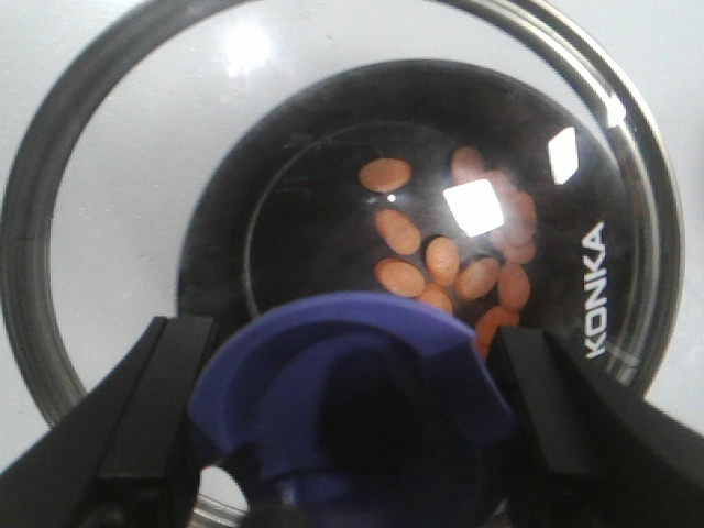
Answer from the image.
Looking through the camera, the point at (40, 168) is about 5.1 inches away.
Taking depth into account, the point at (40, 168) and the point at (428, 424) are 4.2 inches apart.
The point at (421, 105) and the point at (163, 86) sit about 5.3 inches from each other.
The point at (603, 21) sits 11.0 inches from the camera.
The distance from the point at (652, 146) to the point at (603, 21) is 5.9 inches.
Judging by eye, the point at (428, 424) is 3.5 inches from the camera.
